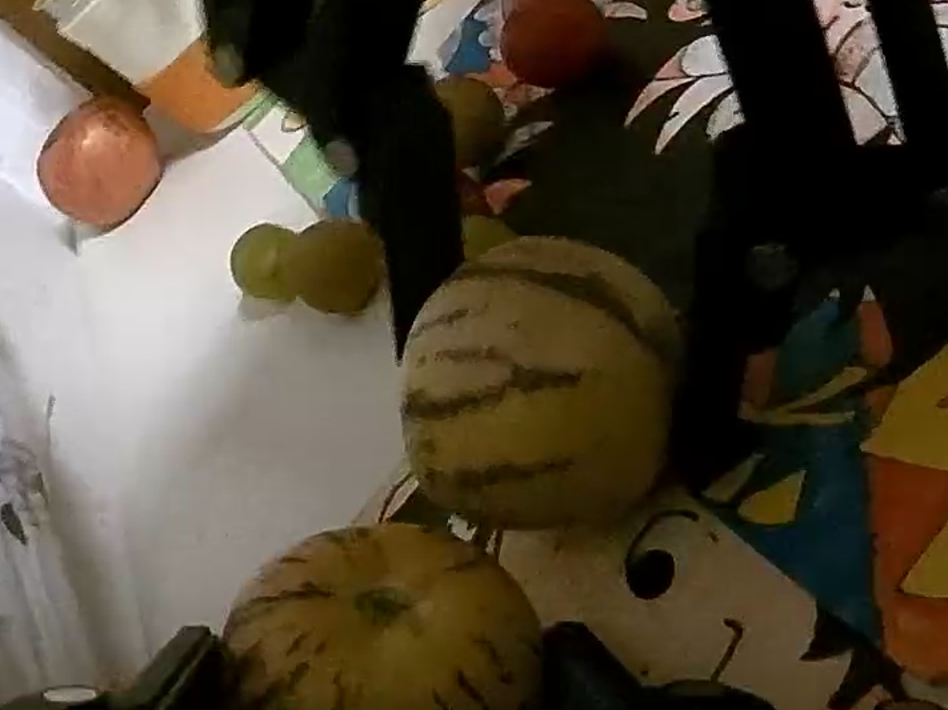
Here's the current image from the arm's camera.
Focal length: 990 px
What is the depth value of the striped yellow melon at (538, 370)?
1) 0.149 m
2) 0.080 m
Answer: 1)
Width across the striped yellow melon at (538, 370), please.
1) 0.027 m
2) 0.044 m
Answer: 2)
